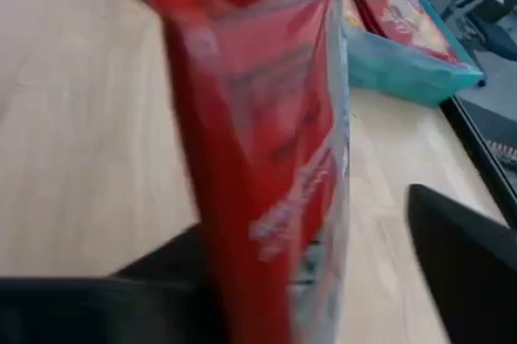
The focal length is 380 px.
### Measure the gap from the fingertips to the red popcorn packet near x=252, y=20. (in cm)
6.4 centimetres

